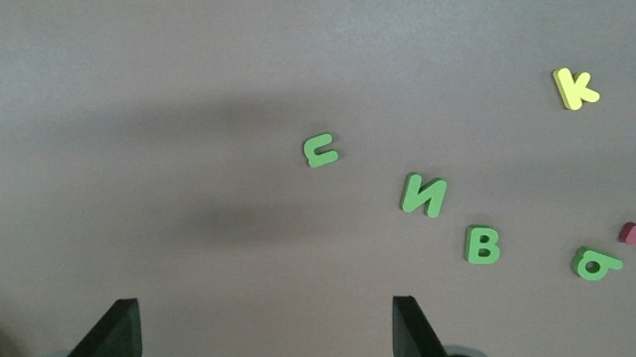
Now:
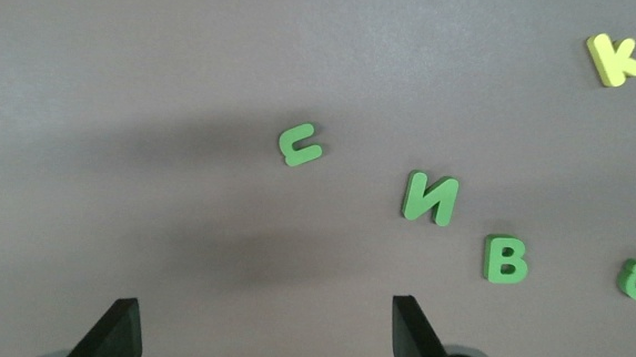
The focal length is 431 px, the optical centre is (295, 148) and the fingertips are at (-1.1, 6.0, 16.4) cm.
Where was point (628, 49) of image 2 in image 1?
[585, 80]
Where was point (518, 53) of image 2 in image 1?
[498, 81]
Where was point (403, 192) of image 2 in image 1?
[402, 190]
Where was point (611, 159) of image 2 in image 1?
[569, 167]
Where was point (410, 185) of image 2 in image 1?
[407, 185]
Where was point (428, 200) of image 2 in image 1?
[422, 196]
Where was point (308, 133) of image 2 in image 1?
[327, 141]
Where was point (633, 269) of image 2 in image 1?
[583, 255]
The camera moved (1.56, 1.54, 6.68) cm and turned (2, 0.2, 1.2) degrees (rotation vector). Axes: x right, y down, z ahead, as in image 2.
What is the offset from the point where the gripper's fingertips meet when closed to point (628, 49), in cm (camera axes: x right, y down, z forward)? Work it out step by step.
In image 1: (585, 80)
Lens distortion: small
With the camera's turn undone = (585, 80) rotated by (-2, -0.2, -1.2) degrees = (580, 89)
Shift in x = 580 − 628 = -48 px
Pixels from centre = 580 − 295 = 285 px
Depth = (focal length × move right − pixels from centre × move ahead) ÷ shift = (431 × 1.56 − 285 × 6.68) ÷ (-48) = (672.36 − 1903.8) ÷ (-48) = -1231.44 ÷ (-48) = 25.7 cm
Right of the camera ≈ 20.2 cm
Down from the camera ≈ -6.0 cm
Offset = (right, down, depth) − fingertips = (20.2, -6.0, 25.7) − (-1.1, 6.0, 16.4) = (21.3, -12.0, 9.3) cm
Would closing now pinch that exact spot? no
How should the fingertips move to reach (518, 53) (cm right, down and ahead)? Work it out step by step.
In image 1: (498, 81)
Lens distortion: small
With the camera's turn undone = (498, 81) rotated by (-2, -0.2, -1.2) degrees = (494, 92)
Shift in y = 92 − 53 = 39 px
Pixels from centre = 92 − 148 = -56 px
Depth = (focal length × move down − pixels from centre × move ahead) ÷ shift = (431 × 1.54 − (-56) × 6.68) ÷ 39 = (663.74 − (-374.08)) ÷ 39 = 1037.82 ÷ 39 = 26.6 cm
Right of the camera ≈ 13.9 cm
Down from the camera ≈ -5.9 cm
Offset = (right, down, depth) − fingertips = (13.9, -5.9, 26.6) − (-1.1, 6.0, 16.4) = (15.0, -11.9, 10.2) cm
Would closing now pinch that exact spot? no
